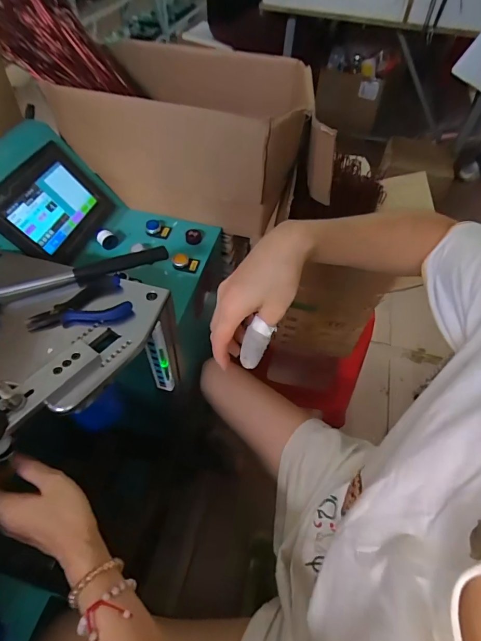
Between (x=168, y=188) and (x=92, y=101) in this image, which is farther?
(x=168, y=188)

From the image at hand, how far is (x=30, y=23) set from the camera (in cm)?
63.7

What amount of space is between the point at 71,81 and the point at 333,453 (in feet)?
2.56

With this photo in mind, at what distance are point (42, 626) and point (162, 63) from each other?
93.5cm

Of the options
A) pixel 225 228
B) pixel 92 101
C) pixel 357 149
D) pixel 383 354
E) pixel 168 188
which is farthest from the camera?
pixel 357 149

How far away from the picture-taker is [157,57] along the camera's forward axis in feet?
2.42

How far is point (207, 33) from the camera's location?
1.86 metres

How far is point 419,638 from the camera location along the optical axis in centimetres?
21.1

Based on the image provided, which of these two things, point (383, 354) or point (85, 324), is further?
point (383, 354)

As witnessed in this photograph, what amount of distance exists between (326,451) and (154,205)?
1.770 ft

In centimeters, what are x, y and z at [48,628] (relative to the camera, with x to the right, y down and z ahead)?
(-23.2, 37.3, 45.4)

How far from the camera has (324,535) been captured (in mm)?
481

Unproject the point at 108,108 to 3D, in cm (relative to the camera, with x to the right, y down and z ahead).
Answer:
(-20.2, -32.4, 57.2)

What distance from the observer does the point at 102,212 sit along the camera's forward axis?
27.70 inches

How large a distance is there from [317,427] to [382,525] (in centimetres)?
34.2

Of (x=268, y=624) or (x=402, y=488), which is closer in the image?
(x=402, y=488)

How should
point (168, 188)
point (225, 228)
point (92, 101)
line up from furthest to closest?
point (225, 228)
point (168, 188)
point (92, 101)

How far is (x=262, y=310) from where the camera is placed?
35.8 centimetres

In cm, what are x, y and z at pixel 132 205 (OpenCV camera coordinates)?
(-21.3, -22.6, 73.6)

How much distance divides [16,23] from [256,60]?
407mm

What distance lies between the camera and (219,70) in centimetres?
73.4

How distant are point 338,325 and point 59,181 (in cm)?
57.1

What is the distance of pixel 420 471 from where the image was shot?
276 millimetres
